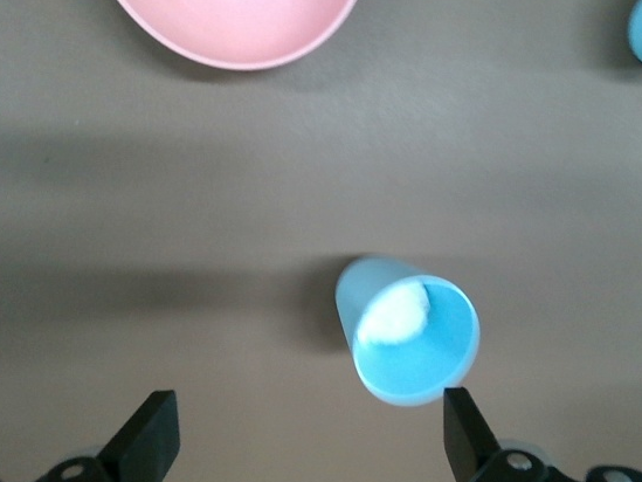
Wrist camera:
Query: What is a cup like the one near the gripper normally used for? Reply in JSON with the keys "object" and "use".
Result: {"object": "cup", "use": "holding drinks"}
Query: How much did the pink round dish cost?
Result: Can't tell from the photo.
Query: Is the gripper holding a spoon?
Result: No, it isn't.
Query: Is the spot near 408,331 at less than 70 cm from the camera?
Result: Yes.
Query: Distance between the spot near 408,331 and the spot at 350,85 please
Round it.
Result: 17 cm.
